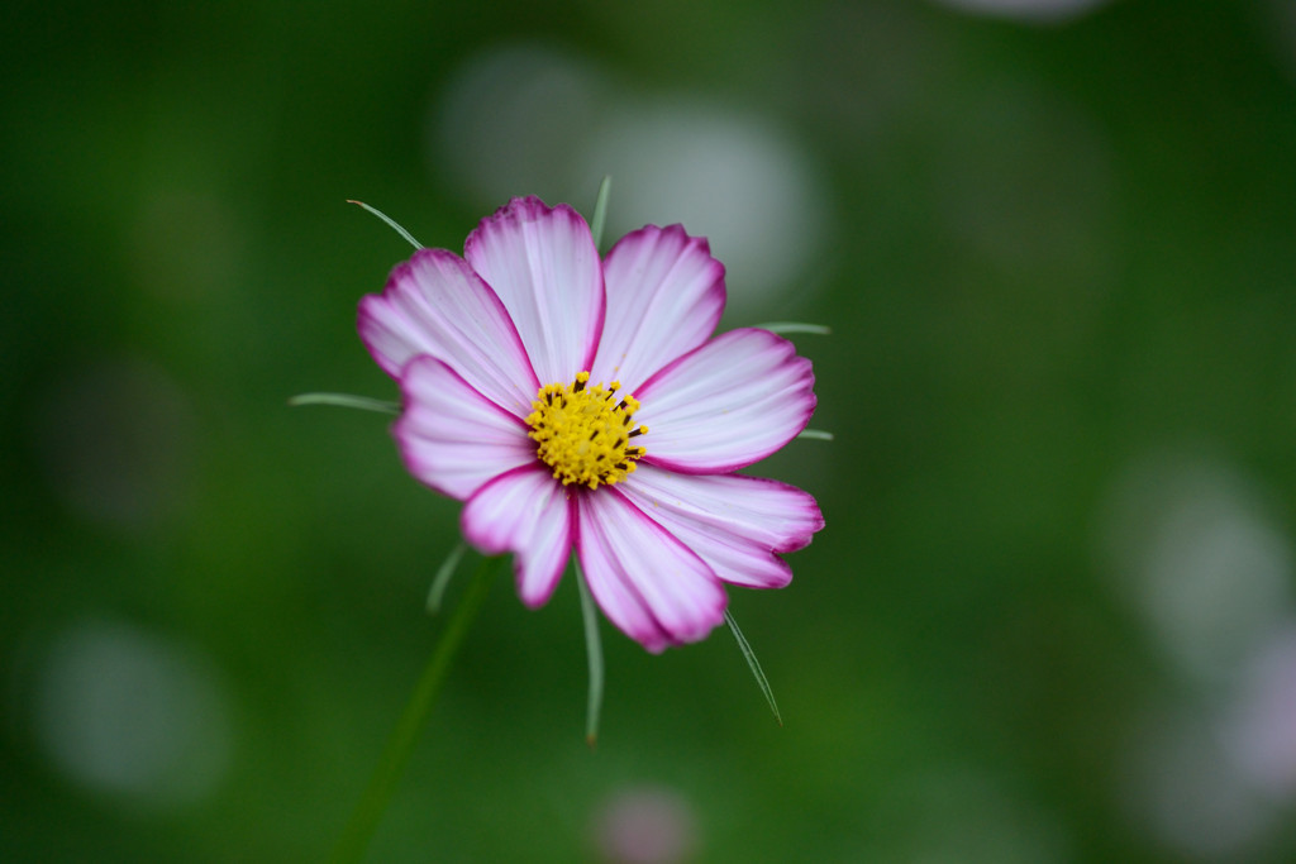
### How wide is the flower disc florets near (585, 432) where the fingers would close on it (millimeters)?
15

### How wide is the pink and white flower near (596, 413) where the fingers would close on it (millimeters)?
62

